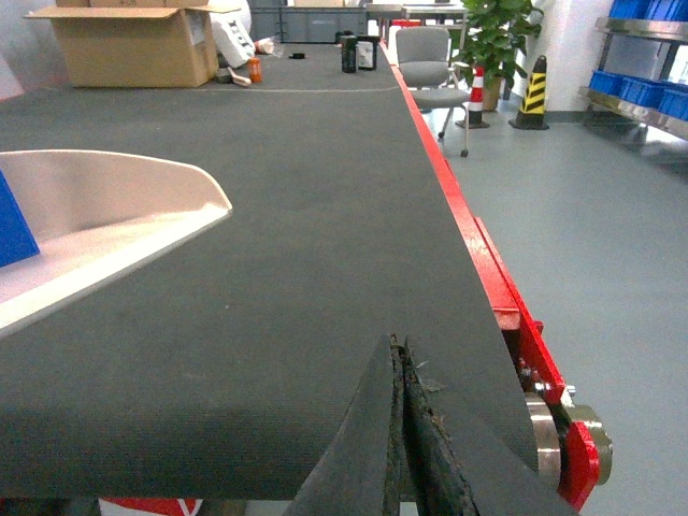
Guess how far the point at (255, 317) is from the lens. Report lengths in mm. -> About 443 mm.
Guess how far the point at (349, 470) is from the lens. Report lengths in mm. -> About 60 mm.
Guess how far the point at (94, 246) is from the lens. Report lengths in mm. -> About 282 mm.
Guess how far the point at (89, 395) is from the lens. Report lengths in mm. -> About 362 mm.
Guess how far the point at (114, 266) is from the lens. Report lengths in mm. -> About 219 mm.
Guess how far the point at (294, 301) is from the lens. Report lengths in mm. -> About 466 mm.
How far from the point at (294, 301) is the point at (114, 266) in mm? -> That's roughly 257 mm.
